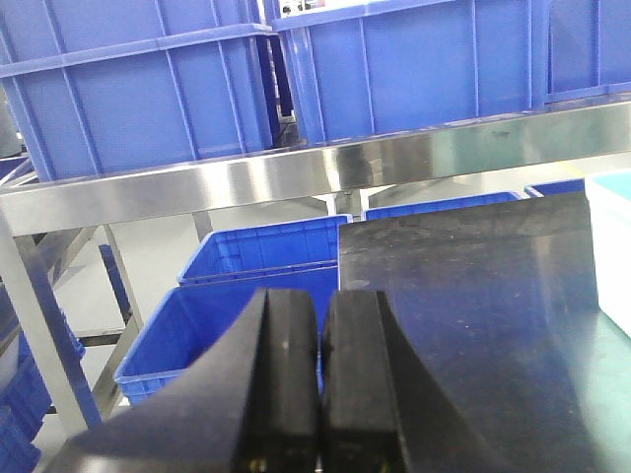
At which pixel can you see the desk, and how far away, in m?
(473,297), 0.418 m

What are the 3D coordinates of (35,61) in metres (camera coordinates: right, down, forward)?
(-0.333, -0.189, 0.601)

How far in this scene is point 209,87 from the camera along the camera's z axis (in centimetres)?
61.7

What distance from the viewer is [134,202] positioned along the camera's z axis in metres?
0.623

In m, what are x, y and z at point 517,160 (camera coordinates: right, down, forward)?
(0.251, -0.064, 0.578)

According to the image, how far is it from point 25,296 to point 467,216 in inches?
23.45

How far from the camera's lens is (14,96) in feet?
2.062

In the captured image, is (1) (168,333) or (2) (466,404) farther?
(1) (168,333)

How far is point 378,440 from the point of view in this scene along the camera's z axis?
0.238 feet

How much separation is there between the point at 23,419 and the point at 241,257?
673 millimetres

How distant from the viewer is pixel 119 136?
64.4 cm

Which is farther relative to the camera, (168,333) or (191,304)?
(191,304)

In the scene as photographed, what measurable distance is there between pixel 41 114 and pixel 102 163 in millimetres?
95

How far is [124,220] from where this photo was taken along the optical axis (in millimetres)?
638

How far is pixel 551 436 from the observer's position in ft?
0.898

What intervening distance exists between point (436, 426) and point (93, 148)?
2.166 ft

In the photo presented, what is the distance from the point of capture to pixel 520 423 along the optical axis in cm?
28.6

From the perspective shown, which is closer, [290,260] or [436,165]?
[436,165]
